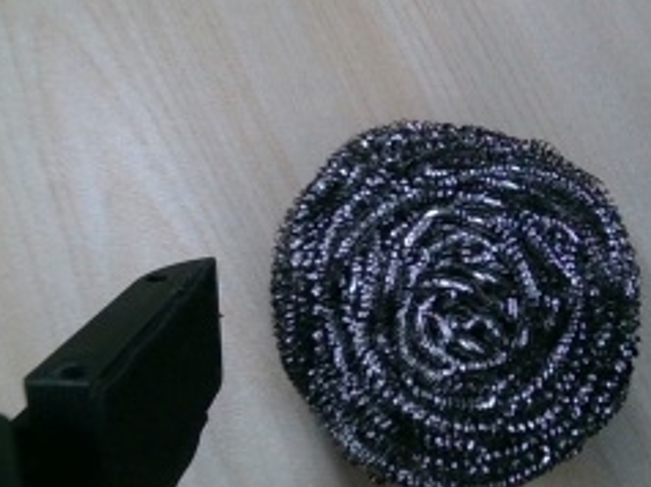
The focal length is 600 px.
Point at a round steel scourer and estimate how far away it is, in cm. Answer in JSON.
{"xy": [455, 269], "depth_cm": 8.8}
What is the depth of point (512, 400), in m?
0.088
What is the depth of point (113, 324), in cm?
7.3
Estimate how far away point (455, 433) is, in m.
0.089
